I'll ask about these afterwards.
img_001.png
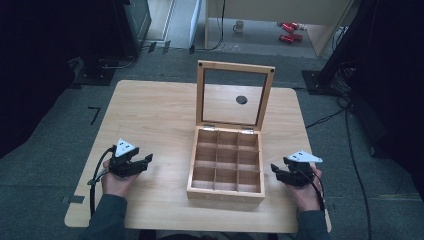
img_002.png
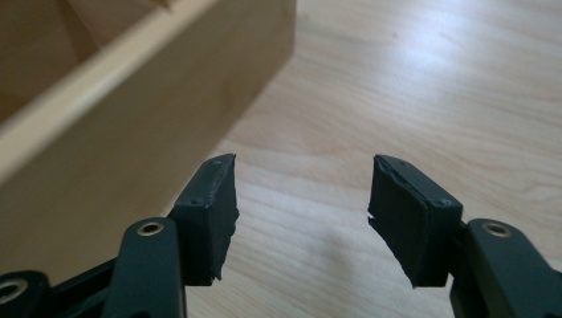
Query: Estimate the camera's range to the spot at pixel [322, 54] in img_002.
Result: around 19.7 cm
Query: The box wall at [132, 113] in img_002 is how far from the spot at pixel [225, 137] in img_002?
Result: around 7.0 cm
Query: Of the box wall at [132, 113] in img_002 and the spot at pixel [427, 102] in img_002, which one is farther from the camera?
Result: the spot at pixel [427, 102] in img_002
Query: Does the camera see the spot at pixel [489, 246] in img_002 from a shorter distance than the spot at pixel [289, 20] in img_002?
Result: yep
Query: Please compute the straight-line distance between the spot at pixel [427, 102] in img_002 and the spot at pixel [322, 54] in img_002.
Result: around 7.5 cm
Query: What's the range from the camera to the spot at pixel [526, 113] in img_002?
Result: around 17.3 cm
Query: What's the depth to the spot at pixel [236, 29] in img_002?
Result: around 12.8 cm
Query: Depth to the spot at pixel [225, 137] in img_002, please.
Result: around 16.4 cm
